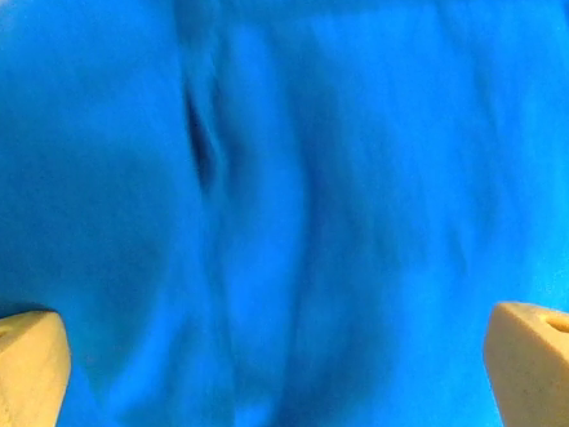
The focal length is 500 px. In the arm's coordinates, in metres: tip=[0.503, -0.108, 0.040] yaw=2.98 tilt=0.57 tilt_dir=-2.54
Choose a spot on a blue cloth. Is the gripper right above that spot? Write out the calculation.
Blue cloth: at (330, 97)
Spot straight below the gripper: (238, 296)
Error right in the image ≈ 0.020 m
Error up in the image ≈ 0.043 m
Image right, in the arm's axes = (cos(yaw), sin(yaw)) = (cos(2.98), sin(2.98)) = (-0.987, 0.161)
Image up, in the arm's axes = (-sin(yaw), cos(yaw)) = (-0.161, -0.987)
Move = error right × image right + error up × image up = 0.020 × (-0.987, 0.161) + 0.043 × (-0.161, -0.987) = (-0.027, -0.039) m
New position = tip + move = (0.503, -0.108) + (-0.027, -0.039) = (0.476, -0.147) m
Distance to move = √((-0.027)² + (-0.039)²) = 0.047 m
Lined up (within 0.02 m)? 0.047 ≥ 0.02, so no
